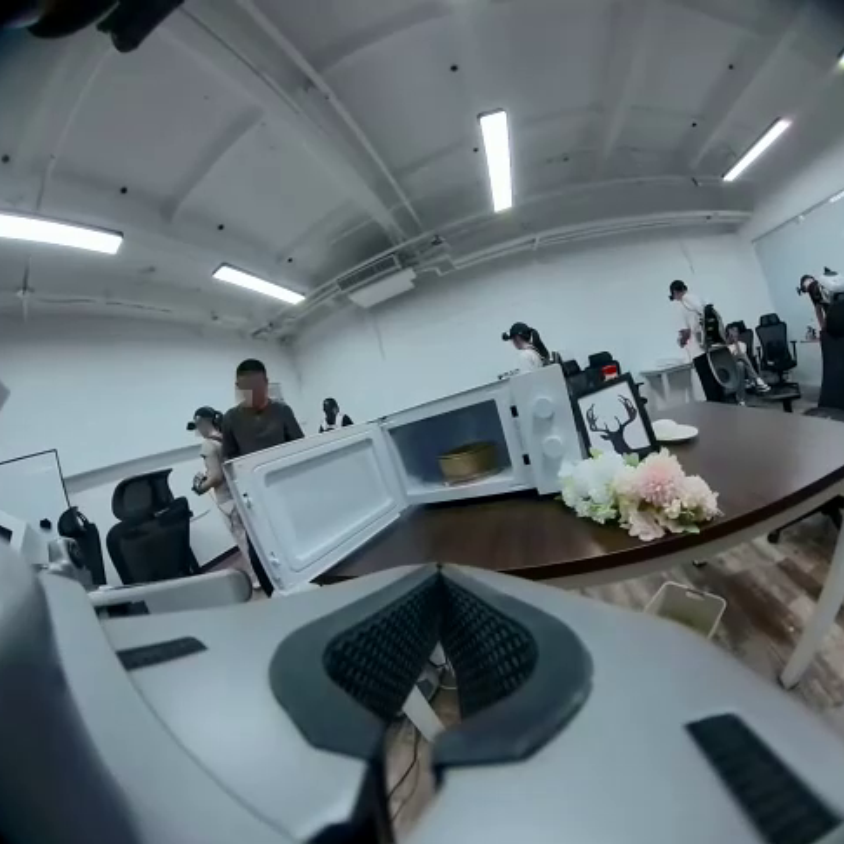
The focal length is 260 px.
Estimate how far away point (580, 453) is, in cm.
46.2
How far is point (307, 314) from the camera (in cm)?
388.9
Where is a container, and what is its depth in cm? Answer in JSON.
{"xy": [465, 462], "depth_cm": 65.7}
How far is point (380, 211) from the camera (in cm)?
247.3
